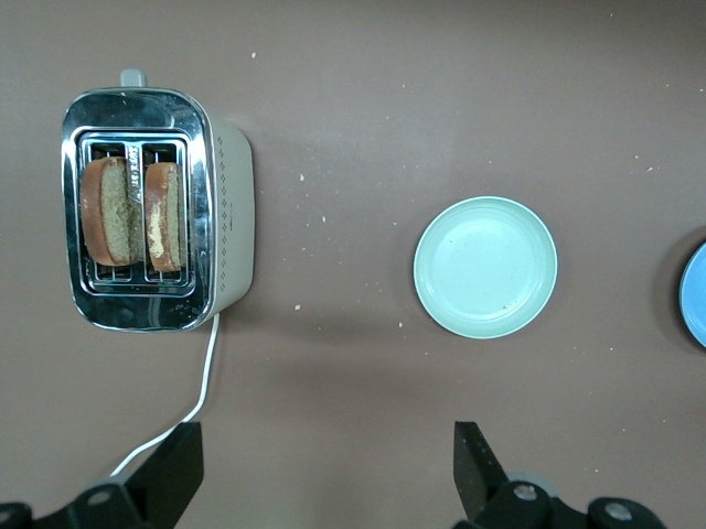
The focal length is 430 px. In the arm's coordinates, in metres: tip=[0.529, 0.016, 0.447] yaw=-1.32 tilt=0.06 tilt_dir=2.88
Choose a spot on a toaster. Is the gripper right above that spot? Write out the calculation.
Toaster: at (146, 126)
Spot straight below the gripper: (359, 267)
Gap right in the picture ≈ -0.202 m
Gap up in the picture ≈ 0.167 m
Picture right, in the arm's axes = (cos(yaw), sin(yaw)) = (cos(-1.32), sin(-1.32)) = (0.248, -0.969)
Picture up, in the arm's axes = (-sin(yaw), cos(yaw)) = (0.969, 0.248)
Move = gap right · picture right + gap up · picture up = -0.202 · (0.248, -0.969) + 0.167 · (0.969, 0.248) = (0.112, 0.237) m
Goal = tip + move = (0.529, 0.016) + (0.112, 0.237) = (0.641, 0.253) m
Length of the move = √(0.112² + 0.237²) = 0.262 m
Lined up (within 0.02 m)? 0.262 ≥ 0.02, so no
